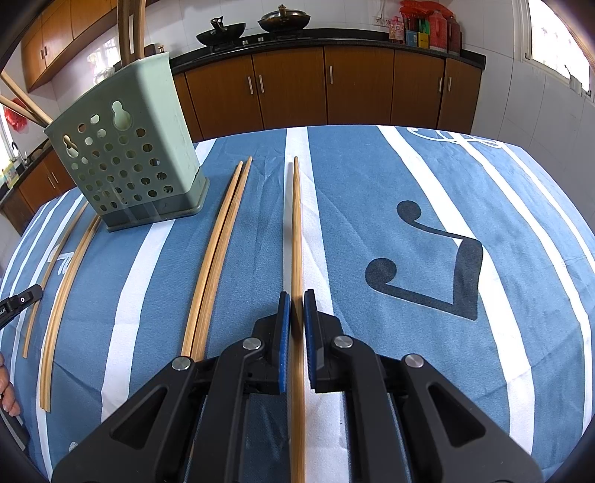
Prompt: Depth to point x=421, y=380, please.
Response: 2.1 in

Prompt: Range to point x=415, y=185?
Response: 7.9 in

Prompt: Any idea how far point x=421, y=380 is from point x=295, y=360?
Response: 2.8 in

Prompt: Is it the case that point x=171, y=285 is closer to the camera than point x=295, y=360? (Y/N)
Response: N

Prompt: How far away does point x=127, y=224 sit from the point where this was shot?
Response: 7.7 in

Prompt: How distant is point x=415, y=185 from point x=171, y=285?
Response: 9.1 in

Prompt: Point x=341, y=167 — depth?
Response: 8.9 in

